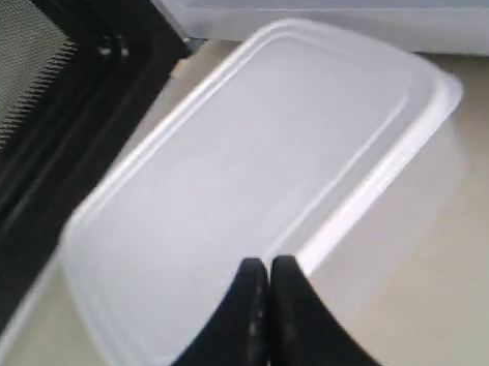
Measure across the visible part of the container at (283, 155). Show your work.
Real size ≈ 18.7 cm
Opposite edges: (109, 364), (420, 58)
Apparent size = √((420 − 109)² + (364 − 58)²) = 436 px
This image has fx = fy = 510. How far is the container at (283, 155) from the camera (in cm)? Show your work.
Distance from the camera = focal length × real size / apparent size = 510 × 18.7 / 436 = 21.9 cm
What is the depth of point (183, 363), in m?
0.075
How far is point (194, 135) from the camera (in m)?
0.274
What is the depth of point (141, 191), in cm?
26.7
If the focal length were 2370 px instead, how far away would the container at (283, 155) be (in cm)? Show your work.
Distance from the camera = focal length × real size / apparent size = 2370 × 18.7 / 436 = 101.6 cm
